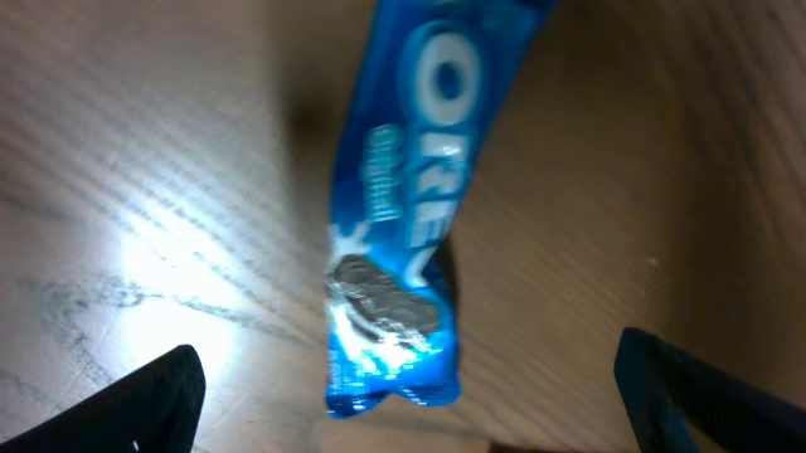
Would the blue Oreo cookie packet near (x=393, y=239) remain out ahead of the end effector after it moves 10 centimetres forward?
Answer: no
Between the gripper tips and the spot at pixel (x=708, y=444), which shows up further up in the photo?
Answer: the gripper tips
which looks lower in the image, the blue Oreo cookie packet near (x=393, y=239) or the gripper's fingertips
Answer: the gripper's fingertips
